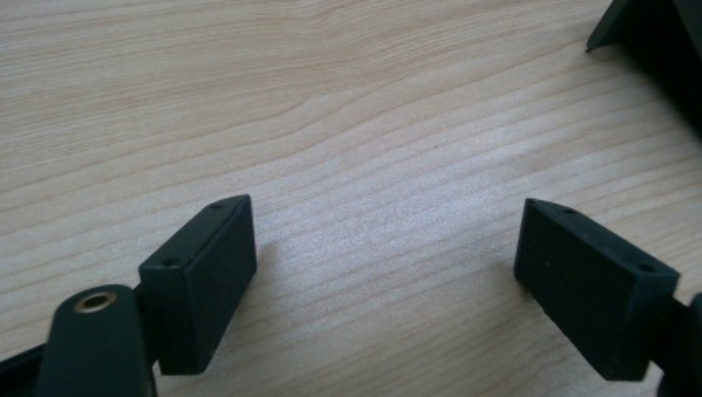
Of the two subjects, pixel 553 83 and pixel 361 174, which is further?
pixel 553 83

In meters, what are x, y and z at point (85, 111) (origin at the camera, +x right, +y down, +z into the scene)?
(-0.098, -0.032, 0.131)

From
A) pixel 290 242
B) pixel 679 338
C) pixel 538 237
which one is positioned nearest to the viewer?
pixel 679 338

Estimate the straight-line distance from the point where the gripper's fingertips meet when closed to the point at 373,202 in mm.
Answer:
7

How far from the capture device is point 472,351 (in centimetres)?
9.4

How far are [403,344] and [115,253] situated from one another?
0.287 ft

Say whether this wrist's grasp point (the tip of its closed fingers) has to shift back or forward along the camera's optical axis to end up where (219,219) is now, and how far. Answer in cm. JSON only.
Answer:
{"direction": "back", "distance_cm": 3.5}

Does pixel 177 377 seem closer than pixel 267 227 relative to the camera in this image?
Yes

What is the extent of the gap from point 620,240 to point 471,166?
0.06 metres

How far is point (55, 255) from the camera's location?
0.347 feet

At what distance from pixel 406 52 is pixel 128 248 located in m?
0.12

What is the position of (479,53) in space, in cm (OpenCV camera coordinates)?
(5.3, -6.0, 14.8)

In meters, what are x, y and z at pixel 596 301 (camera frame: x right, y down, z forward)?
(0.045, 0.019, 0.066)

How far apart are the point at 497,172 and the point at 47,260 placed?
0.14 metres

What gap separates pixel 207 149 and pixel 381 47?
8.1cm

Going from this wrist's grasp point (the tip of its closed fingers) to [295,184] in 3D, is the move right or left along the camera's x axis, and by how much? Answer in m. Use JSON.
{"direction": "left", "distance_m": 0.028}

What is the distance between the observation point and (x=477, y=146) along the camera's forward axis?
126 millimetres

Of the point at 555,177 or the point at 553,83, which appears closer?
the point at 555,177

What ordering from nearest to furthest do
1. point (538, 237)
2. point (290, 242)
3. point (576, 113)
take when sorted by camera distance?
point (538, 237)
point (290, 242)
point (576, 113)

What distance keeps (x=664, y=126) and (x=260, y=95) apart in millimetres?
150

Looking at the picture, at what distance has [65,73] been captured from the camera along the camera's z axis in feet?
0.46

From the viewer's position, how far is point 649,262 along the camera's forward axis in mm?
61

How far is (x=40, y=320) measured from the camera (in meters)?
0.10

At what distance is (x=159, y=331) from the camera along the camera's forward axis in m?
0.06

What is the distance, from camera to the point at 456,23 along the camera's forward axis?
0.16 metres

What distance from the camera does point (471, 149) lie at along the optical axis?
0.12 meters

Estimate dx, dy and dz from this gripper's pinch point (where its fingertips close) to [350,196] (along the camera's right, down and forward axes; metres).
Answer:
(-0.010, -0.008, 0.003)
